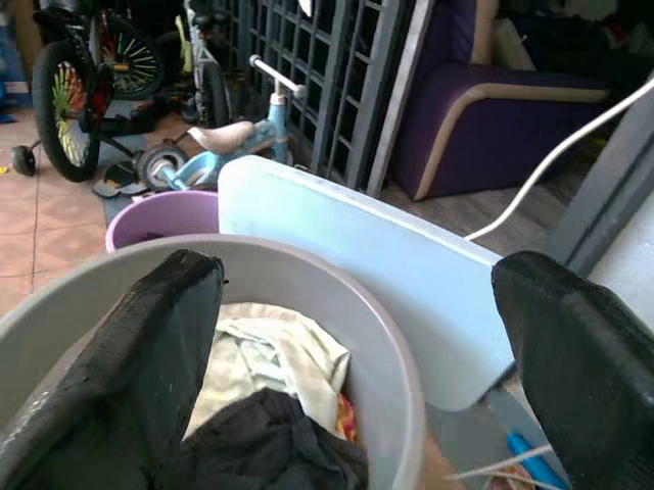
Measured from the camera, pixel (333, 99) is 130.9 centimeters away.
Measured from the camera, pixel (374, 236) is 43.4 centimeters away.
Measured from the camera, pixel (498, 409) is 95.8 centimeters away.
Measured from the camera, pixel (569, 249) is 73.5 centimeters away.
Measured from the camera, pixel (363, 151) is 127.0 centimeters away.
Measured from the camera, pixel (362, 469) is 35.7 centimeters away.
